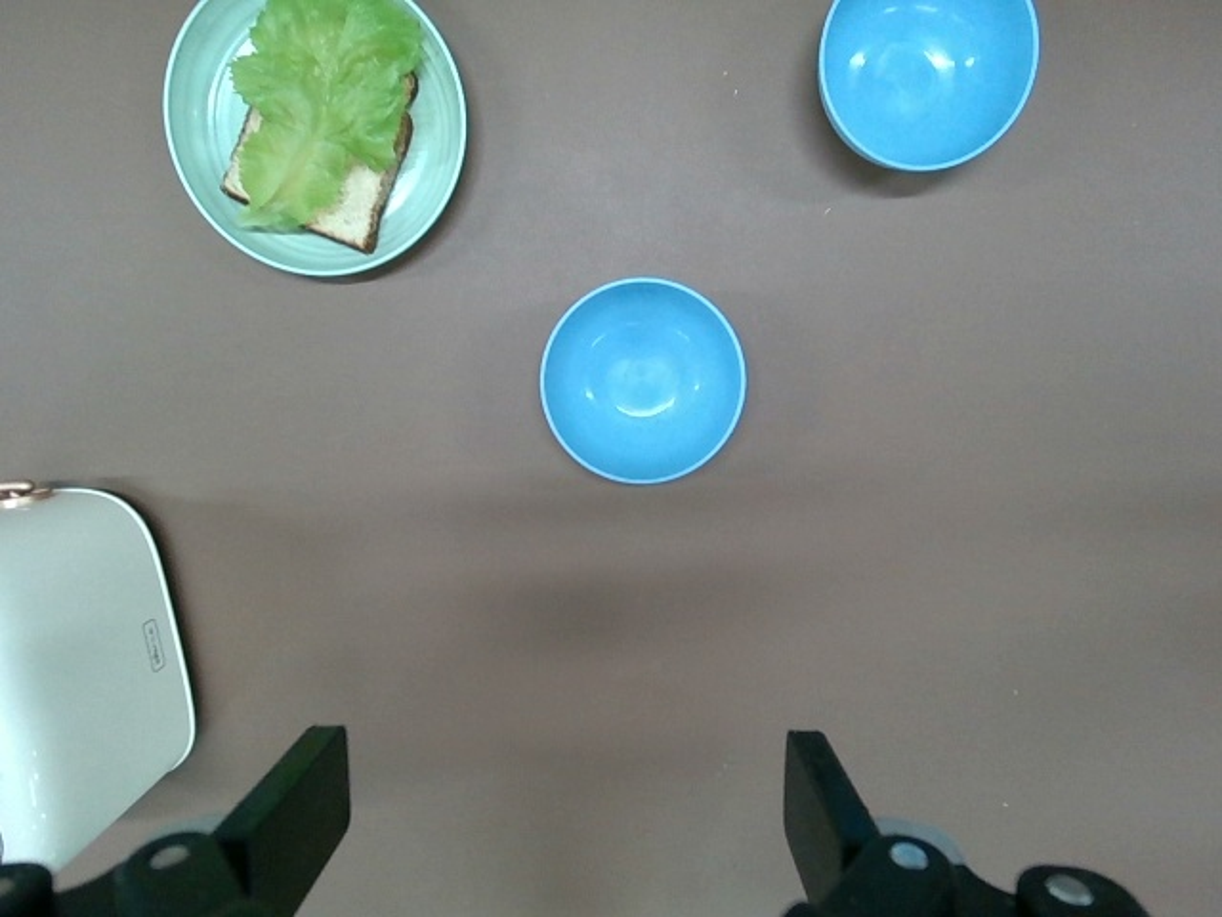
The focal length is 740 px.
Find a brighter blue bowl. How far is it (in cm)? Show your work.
Location: (930, 79)
Endpoints: (820, 85), (1033, 85)
Span in pixels = 1033 - 820 = 213 px
Actual span ~ 13.1 cm
Depth = focal length * actual span / span in pixels = 740 * 13.1 / 213 = 45.5 cm
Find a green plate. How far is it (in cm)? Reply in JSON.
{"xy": [193, 193], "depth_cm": 49.6}
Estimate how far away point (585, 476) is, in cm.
54.9
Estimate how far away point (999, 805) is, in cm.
59.0
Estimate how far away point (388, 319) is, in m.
0.532
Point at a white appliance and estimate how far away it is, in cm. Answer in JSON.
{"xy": [79, 669], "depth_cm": 45.6}
